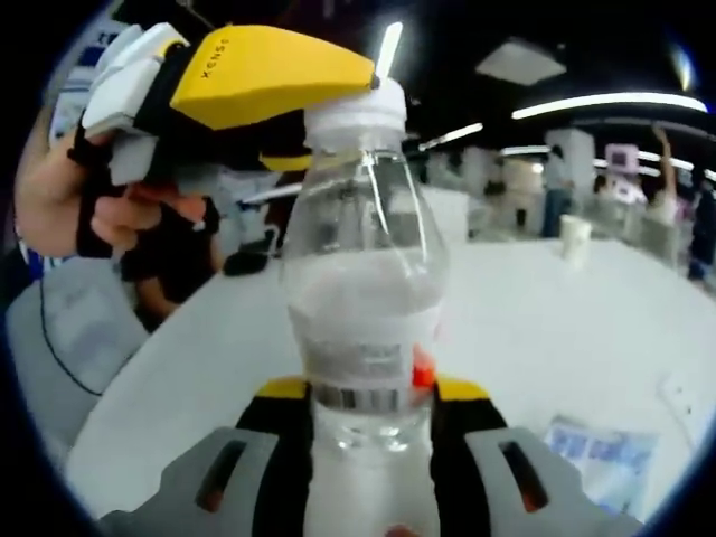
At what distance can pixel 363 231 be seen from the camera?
0.065 m

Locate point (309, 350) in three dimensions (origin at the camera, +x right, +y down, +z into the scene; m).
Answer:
(-0.020, 0.026, 0.076)

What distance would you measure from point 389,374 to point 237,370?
17.9 cm

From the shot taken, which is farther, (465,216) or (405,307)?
(465,216)

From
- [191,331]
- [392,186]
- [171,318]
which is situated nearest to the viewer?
[392,186]

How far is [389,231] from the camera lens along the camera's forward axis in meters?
0.064

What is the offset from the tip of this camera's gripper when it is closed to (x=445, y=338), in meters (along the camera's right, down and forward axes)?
(0.062, 0.007, 0.086)

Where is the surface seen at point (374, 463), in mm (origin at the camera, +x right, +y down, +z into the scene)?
(3, 112, 107)

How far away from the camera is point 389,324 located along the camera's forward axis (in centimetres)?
6.7

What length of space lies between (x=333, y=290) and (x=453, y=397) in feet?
0.216

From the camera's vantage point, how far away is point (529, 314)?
0.746 feet

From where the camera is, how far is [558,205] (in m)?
2.266

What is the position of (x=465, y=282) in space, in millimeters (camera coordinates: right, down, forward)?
(139, 13, 319)

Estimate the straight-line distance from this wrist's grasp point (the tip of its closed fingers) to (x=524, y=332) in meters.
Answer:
0.165

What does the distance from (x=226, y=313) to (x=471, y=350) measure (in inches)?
11.77

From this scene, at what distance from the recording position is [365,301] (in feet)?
0.218

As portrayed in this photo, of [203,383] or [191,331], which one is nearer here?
[203,383]

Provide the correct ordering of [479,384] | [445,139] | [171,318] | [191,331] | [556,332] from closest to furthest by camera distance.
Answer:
[479,384], [556,332], [191,331], [171,318], [445,139]

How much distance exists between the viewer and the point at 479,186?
3.951 meters

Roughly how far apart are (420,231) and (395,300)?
0.021m

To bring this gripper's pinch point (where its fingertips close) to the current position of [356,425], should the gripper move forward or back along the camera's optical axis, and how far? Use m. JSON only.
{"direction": "back", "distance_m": 0.046}

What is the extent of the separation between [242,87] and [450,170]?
4.572 m

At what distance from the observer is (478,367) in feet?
0.566

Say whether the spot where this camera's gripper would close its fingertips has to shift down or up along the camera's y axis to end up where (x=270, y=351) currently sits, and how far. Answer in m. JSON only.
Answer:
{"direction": "down", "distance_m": 0.021}

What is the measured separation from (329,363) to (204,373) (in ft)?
0.625

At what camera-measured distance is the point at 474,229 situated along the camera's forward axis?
2217 mm

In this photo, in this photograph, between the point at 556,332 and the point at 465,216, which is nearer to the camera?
the point at 556,332
